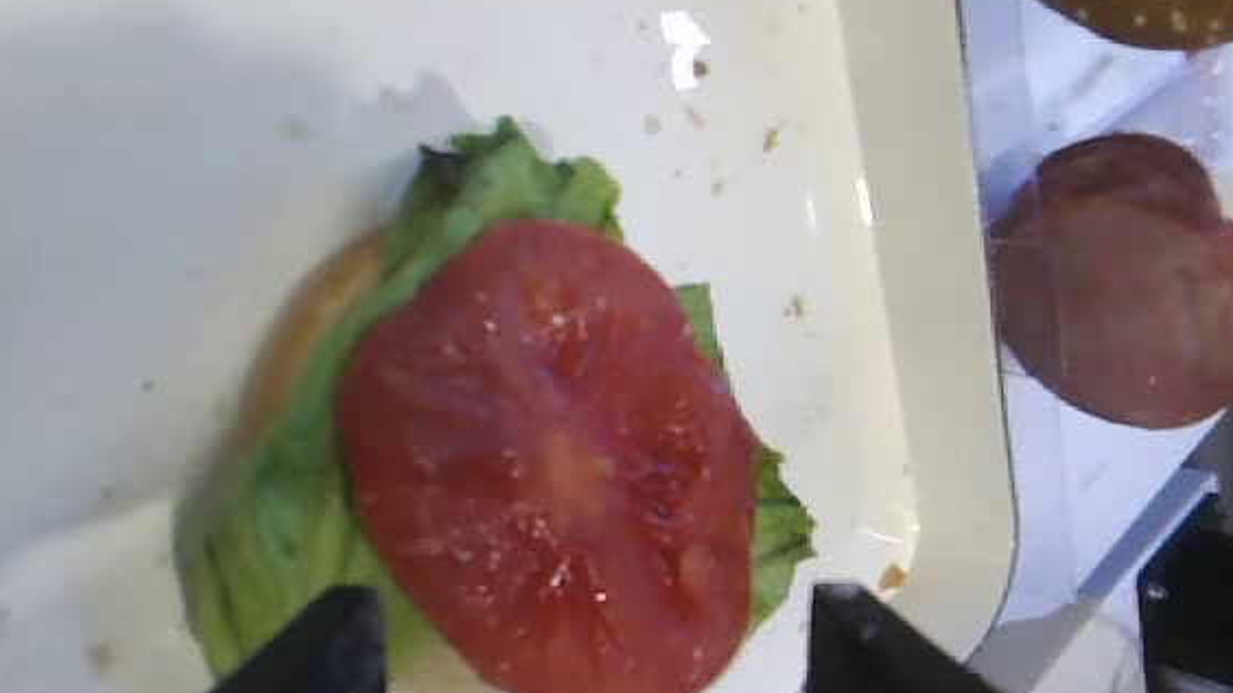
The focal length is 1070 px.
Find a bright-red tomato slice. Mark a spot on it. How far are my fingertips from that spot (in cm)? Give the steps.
Where the fingertips would meet: at (599, 658), depth ≈ 12.1 cm
Bright-red tomato slice: at (552, 451), depth ≈ 16.3 cm
Forward = object depth - fingertip depth = 16.3 - 12.1 = 4.2 cm
Right of the fingertips ≈ -0.7 cm
Down from the fingertips ≈ -2.2 cm
Total distance = sqrt(forward^2 + right^2 + down^2) = sqrt(4.2^2 + (-0.7)^2 + (-2.2)^2) = 4.8 cm
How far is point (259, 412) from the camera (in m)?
0.157
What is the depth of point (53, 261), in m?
0.143
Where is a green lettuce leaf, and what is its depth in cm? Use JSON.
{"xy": [269, 538], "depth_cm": 15.2}
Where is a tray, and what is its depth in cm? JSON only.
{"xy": [143, 125], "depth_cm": 14.8}
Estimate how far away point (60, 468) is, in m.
0.148
